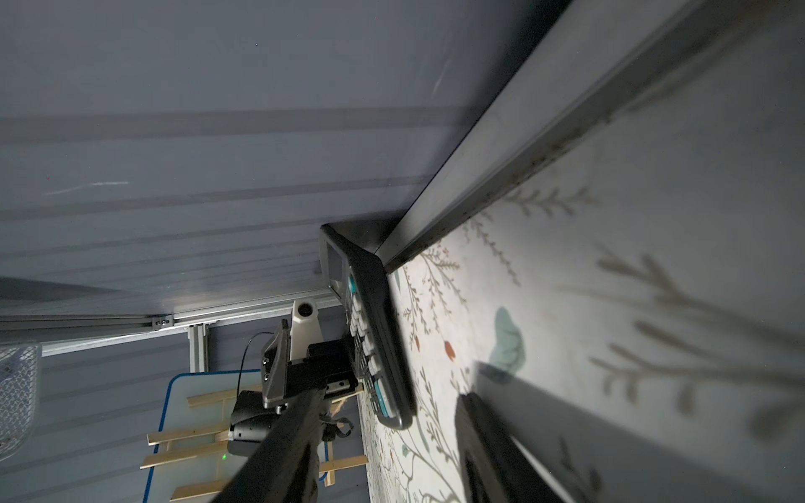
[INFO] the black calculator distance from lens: 6.7 in.
